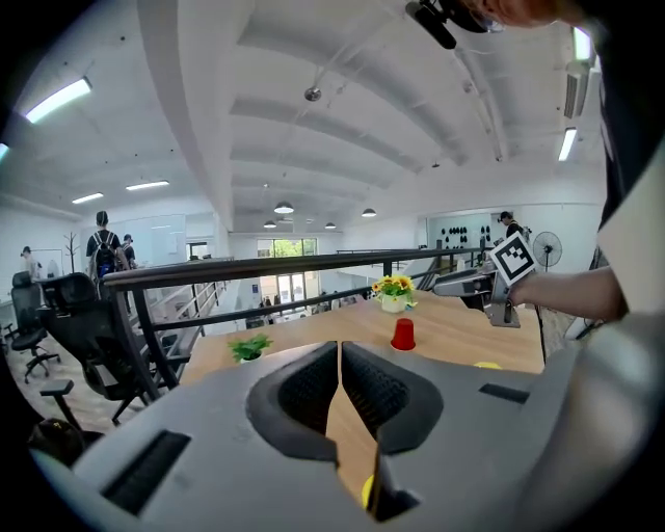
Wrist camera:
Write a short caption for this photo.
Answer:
Gripper over a table in an open office
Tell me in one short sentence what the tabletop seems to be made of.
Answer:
The tabletop seems to be made of light-coloured wood or a wood-look laminate.
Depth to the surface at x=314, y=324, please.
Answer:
About 59.6 cm
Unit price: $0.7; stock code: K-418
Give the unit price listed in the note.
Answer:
$0.7
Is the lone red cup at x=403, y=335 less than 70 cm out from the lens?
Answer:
Yes
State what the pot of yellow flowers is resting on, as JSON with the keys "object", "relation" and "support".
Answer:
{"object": "pot of yellow flowers", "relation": "on", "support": "wooden table"}
